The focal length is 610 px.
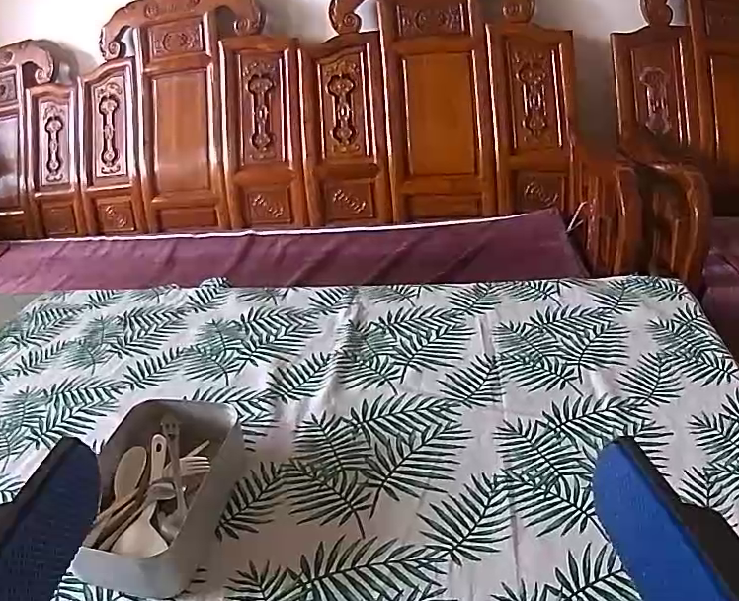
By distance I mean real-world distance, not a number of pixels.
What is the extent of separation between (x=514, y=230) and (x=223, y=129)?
2.639 ft

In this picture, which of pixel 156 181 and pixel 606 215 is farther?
pixel 156 181

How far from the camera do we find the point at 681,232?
98.9cm

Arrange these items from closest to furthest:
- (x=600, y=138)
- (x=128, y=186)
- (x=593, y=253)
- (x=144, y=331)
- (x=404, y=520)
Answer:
1. (x=404, y=520)
2. (x=144, y=331)
3. (x=593, y=253)
4. (x=600, y=138)
5. (x=128, y=186)

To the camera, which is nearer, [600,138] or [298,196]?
[600,138]

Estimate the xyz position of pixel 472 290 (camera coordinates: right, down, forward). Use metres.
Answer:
(0.151, -0.015, 0.885)

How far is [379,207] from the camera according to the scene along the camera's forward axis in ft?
5.030

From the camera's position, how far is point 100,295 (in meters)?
0.992

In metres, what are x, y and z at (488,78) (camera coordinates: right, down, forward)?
(0.297, -0.543, 1.411)

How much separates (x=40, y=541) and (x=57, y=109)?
1905 mm

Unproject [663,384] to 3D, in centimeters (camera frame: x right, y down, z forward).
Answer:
(33.3, 9.7, 63.0)

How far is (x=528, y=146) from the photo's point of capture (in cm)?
143.4

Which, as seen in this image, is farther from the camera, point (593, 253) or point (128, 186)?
point (128, 186)

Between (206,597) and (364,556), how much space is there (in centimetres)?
13.2

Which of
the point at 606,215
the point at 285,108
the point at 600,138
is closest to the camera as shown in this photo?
the point at 606,215

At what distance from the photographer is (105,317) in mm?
906

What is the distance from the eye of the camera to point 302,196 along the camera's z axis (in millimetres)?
1562

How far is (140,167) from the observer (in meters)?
1.626

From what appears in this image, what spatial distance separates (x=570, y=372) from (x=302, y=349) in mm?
334

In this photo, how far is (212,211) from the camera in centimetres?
161.5

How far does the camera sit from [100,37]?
1.555m

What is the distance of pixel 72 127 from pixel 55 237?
1.144 feet

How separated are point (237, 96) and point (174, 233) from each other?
41.2 centimetres
